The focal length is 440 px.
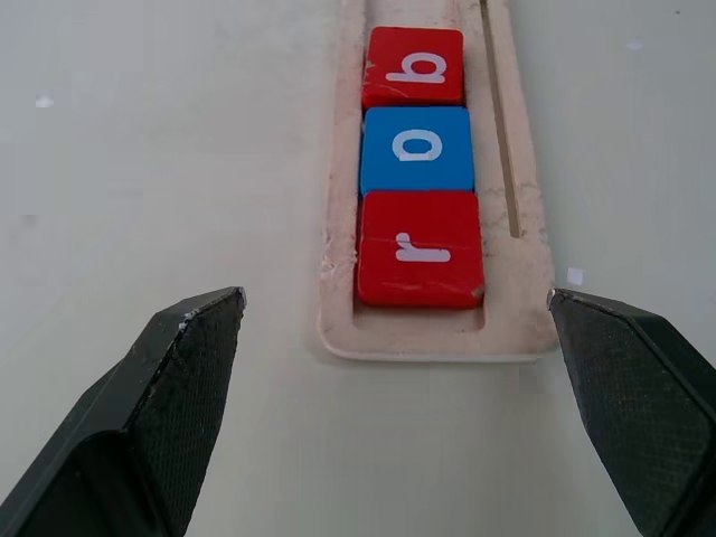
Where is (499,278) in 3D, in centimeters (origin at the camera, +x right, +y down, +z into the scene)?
(3.8, 0.2, 11.7)

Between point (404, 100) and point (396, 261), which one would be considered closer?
point (396, 261)

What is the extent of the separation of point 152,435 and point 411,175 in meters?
0.094

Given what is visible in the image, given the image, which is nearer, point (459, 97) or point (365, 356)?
point (365, 356)

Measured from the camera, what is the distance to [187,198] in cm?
13.8

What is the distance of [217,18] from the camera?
0.579ft

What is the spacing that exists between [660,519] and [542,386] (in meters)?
0.045

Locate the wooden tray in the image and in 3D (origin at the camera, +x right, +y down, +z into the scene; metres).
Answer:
(510, 323), at (0.039, 0.014, 0.113)

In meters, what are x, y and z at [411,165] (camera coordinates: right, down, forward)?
(0.016, -0.030, 0.129)

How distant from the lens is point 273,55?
0.540ft

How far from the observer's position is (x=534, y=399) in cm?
10.6

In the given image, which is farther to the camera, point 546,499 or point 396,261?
point 396,261

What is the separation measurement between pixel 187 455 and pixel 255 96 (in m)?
0.125

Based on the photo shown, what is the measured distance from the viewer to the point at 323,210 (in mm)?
133

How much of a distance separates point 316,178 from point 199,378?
0.263 ft

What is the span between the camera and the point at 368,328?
115mm

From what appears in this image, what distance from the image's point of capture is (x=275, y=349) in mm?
115

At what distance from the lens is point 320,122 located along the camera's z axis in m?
0.148
